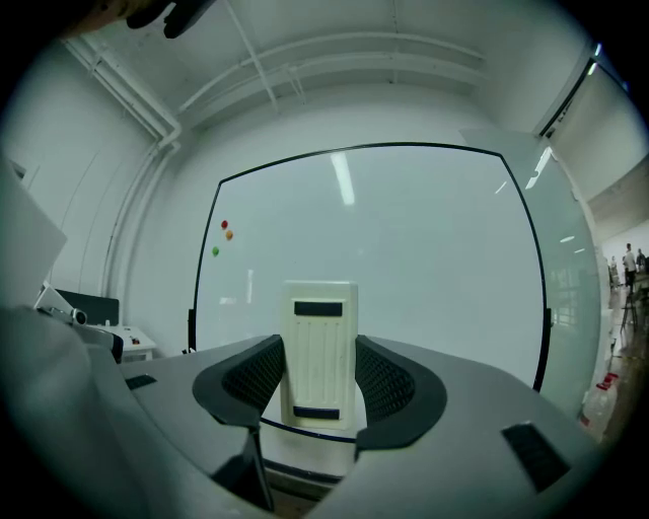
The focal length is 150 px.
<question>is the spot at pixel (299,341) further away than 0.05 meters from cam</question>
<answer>yes</answer>
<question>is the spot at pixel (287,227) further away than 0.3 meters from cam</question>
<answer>yes</answer>
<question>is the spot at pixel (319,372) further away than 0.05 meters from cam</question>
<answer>yes</answer>
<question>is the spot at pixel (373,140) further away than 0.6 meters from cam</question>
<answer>yes</answer>
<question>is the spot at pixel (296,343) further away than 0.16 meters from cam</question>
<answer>no</answer>
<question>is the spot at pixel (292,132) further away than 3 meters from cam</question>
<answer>no</answer>
